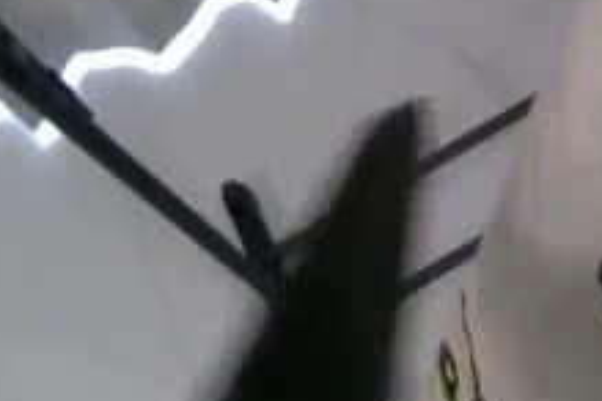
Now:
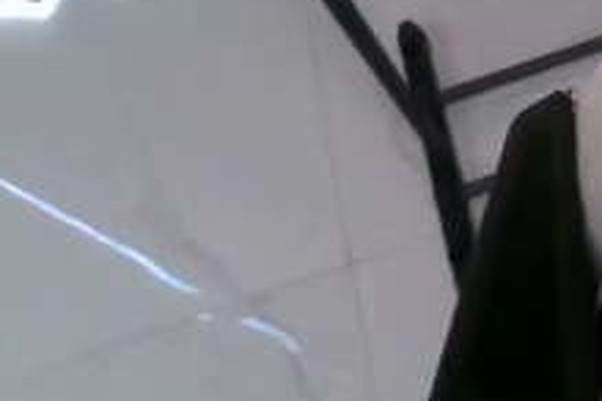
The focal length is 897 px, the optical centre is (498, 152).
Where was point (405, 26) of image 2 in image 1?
[228, 187]
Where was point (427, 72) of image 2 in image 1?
[259, 228]
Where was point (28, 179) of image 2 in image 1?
out of view
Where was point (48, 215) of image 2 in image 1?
out of view
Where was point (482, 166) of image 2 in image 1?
hidden
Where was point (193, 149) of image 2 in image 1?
[26, 356]
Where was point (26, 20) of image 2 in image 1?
out of view
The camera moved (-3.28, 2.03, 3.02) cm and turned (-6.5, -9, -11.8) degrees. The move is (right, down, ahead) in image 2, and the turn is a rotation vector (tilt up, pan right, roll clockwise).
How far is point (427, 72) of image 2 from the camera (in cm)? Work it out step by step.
Match in image 1: (259, 228)
Lens distortion: small
With the camera's turn undone = (259, 228) rotated by (6.5, 9, 11.8) degrees = (404, 91)
Shift in x = 404 - 427 = -23 px
Pixels from centre = 404 - 498 = -94 px
Depth = (focal length * move right - pixels from centre * move ahead) / shift = (897 * (-3.28) - (-94) * 3.02) / (-23) = (-2942.16 - (-283.88)) / (-23) = -2658.28 / (-23) = 115.6 cm
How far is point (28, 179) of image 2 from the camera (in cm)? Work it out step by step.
Match in image 1: out of view, so can't triangulate
Estimated depth ≈ 123.2 cm
